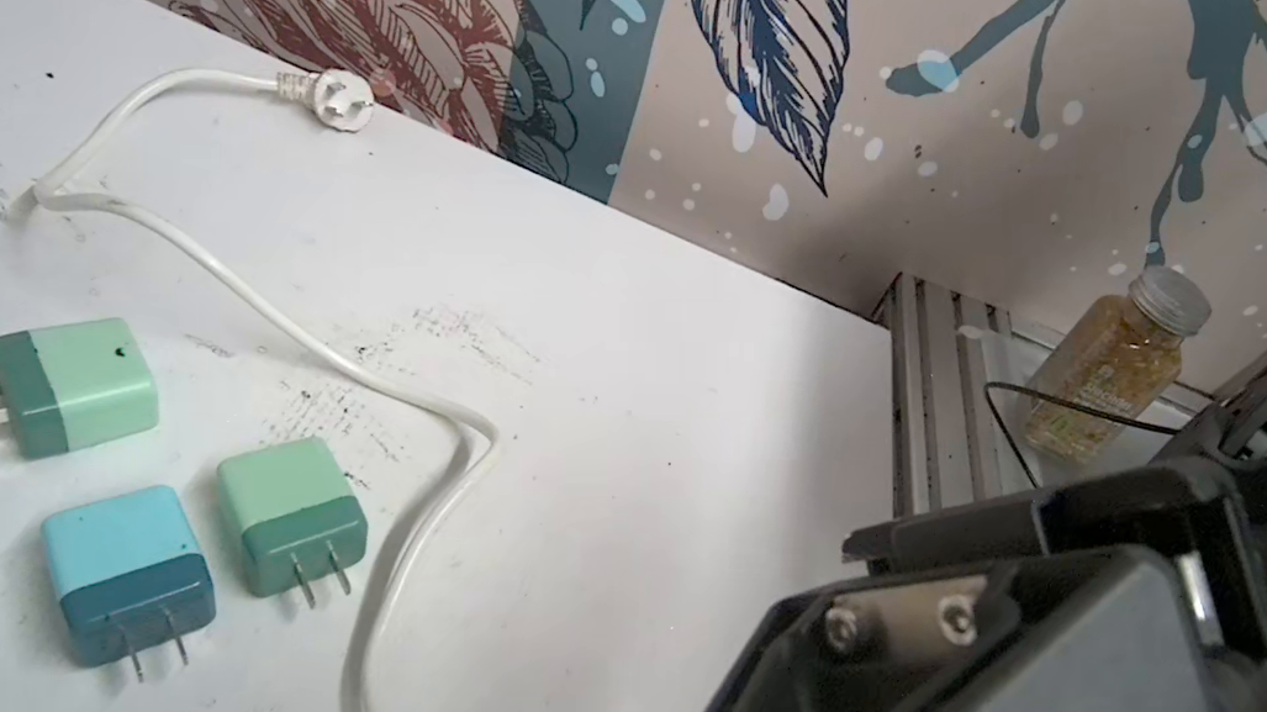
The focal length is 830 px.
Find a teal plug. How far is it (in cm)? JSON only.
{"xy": [73, 391], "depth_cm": 30.4}
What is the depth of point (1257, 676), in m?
0.107
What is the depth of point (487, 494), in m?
0.370
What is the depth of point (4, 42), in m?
0.439
